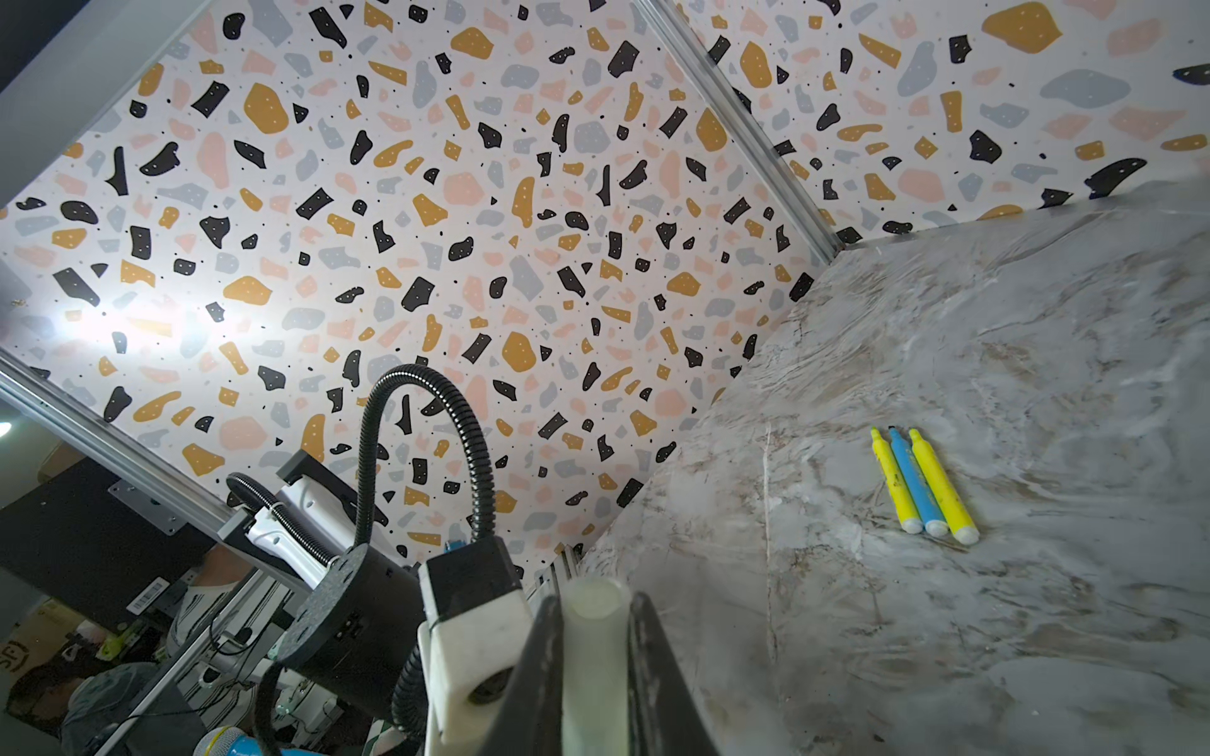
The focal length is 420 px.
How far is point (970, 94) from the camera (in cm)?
48.5
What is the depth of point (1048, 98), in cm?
43.9
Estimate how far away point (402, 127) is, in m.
0.670
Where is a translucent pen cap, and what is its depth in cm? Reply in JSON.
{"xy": [594, 660], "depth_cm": 8.1}
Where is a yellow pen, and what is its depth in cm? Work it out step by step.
Location: (944, 489)
Endpoints: (909, 430), (972, 544)
Size in pixels = sqrt((972 - 909)^2 + (544 - 430)^2) = 130 px
Actual size: about 11.3 cm
Distance from the camera = focal length * actual size / size in pixels = 420 * 11.3 / 130 = 36.5 cm
